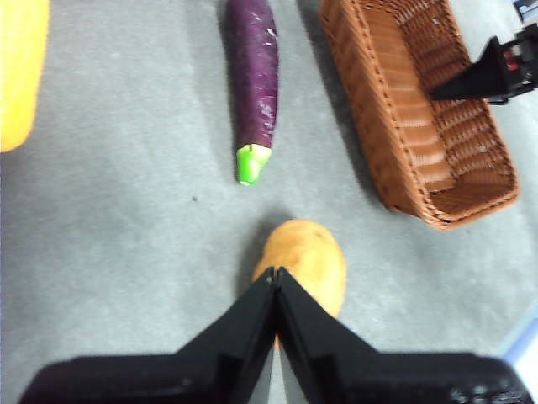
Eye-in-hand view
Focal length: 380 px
Q1. Tell me whether the basket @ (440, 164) is left or right of the end effector.
A. right B. left
A1. A. right

Q2. Tell me whether the eggplant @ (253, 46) is left or right of the end effector.
A. right B. left
A2. B. left

Q3. How far ahead along the tool axis is the basket from the TCP?
A. 337 millimetres B. 664 millimetres
A3. A. 337 millimetres

Q4. how far is the eggplant off the gripper line vertically in the hand cam
A. up 81 millimetres B. down 81 millimetres
A4. A. up 81 millimetres

Q5. Robot self-check: advance 150 millimetres in gripper direction; still short of the eggplant?
A. Yes B. No
A5. A. Yes

